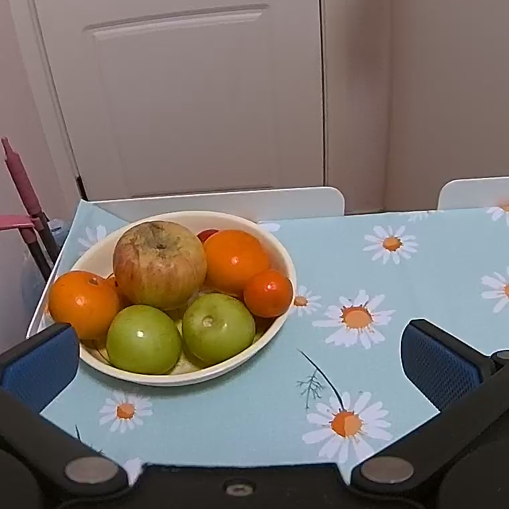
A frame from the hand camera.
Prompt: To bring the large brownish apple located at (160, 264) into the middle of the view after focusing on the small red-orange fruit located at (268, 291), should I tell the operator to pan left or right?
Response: Left

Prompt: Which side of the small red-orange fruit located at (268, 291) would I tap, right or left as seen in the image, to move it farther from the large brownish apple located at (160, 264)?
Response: Left

